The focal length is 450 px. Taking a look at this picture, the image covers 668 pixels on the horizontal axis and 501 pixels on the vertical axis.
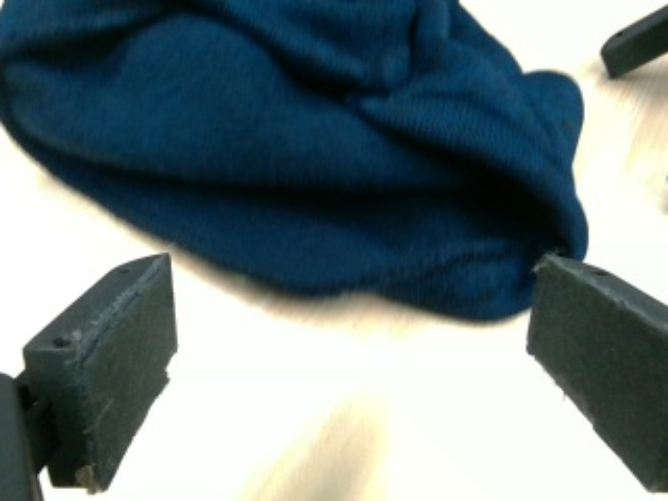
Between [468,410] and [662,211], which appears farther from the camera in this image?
[662,211]

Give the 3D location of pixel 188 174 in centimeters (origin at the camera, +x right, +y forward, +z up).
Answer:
(-5.4, 16.7, 2.8)

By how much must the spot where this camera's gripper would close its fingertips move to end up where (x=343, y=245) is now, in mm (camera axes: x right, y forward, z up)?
(-1, 58, 9)

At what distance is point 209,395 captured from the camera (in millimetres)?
151

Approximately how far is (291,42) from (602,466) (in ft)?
0.571

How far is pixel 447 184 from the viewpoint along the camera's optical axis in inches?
6.68

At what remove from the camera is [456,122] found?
154 millimetres

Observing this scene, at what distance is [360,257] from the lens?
16.9 cm

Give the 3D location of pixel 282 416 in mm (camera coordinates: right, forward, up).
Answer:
(-17, 149, -55)

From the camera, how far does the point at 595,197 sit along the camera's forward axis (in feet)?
0.707

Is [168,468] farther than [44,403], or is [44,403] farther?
[168,468]

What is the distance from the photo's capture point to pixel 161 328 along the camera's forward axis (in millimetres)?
90

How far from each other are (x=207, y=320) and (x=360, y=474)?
7.4 centimetres

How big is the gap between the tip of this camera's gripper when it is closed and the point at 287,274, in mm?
56

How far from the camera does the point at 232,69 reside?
0.153 m

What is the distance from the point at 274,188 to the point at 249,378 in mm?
72

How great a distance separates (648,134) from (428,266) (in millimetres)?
168

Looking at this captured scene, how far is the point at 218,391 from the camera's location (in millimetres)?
152

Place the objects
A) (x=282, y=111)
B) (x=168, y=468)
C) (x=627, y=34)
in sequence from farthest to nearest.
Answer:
(x=627, y=34), (x=282, y=111), (x=168, y=468)

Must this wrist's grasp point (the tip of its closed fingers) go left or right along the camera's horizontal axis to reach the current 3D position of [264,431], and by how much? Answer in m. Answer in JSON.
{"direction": "left", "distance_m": 0.027}

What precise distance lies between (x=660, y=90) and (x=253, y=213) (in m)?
0.247

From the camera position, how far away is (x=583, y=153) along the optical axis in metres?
0.231

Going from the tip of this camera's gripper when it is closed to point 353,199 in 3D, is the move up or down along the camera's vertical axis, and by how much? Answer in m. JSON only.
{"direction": "up", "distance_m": 0.028}

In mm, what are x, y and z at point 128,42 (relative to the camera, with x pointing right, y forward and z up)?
(-75, 162, 76)

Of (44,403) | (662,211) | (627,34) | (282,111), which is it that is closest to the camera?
(44,403)

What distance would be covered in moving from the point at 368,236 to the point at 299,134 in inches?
1.83

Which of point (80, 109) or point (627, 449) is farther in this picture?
point (80, 109)
